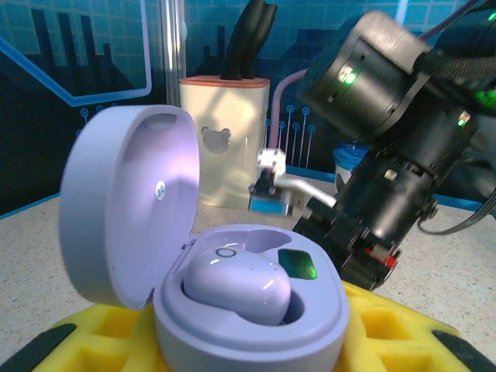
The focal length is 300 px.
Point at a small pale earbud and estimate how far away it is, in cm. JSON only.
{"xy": [236, 280], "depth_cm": 5.3}
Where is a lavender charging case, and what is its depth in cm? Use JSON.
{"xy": [129, 189], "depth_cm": 6.6}
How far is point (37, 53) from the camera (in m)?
0.49
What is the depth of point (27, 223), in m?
0.44
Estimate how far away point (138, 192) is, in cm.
7.0
